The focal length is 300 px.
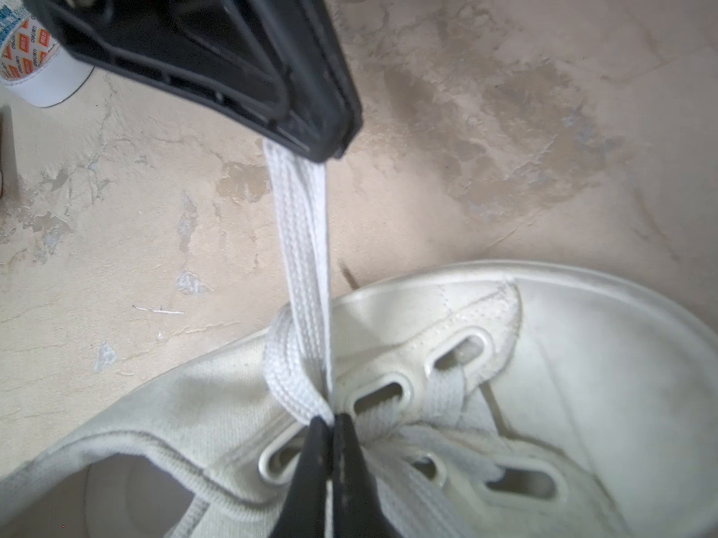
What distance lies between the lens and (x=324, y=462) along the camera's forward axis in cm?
7.5

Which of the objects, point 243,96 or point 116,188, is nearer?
point 243,96

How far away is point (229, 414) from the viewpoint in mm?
92

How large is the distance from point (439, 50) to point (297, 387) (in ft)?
0.652

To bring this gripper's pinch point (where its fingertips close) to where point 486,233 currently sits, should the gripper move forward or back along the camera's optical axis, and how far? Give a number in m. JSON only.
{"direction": "forward", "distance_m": 0.063}

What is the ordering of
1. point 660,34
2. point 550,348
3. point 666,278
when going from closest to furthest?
point 550,348
point 666,278
point 660,34

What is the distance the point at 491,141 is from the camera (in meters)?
0.169

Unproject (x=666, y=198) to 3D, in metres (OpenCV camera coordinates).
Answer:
(0.136, -0.030, 0.149)

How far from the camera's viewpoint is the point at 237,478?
0.085 m

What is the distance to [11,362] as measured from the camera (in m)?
0.190

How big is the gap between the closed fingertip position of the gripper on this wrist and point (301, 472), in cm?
2.4

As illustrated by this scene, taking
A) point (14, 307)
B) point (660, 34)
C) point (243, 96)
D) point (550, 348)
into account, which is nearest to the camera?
point (243, 96)

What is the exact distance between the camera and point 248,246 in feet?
0.588

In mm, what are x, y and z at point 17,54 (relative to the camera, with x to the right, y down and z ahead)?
(-323, -190, 253)

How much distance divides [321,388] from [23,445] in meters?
0.228

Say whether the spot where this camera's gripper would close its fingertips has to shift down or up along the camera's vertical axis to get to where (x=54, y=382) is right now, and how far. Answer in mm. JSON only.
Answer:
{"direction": "down", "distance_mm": 20}

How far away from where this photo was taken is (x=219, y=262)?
180mm

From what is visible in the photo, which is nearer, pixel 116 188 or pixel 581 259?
pixel 581 259

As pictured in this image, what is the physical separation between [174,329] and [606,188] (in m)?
0.239

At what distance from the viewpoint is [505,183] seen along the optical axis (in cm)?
16.2

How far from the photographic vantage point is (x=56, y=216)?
215 mm

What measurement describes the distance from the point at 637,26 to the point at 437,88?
0.333 ft

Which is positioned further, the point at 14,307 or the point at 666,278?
the point at 14,307

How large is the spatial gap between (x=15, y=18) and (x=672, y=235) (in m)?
0.642

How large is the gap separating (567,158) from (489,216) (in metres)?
0.046

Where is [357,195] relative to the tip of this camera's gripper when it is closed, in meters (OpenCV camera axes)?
(0.009, -0.089, 0.081)

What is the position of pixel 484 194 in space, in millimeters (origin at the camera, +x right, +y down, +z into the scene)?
(64, -36, 163)
